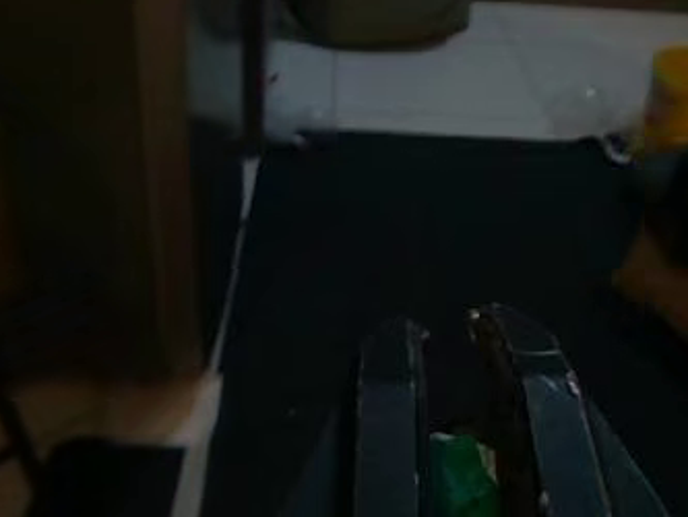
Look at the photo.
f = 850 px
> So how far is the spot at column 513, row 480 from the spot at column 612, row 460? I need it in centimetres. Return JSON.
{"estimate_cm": 1.0}
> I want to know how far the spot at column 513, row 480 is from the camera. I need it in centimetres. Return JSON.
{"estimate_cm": 8.0}
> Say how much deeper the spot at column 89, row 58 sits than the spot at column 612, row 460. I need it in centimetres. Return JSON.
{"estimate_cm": 84.1}
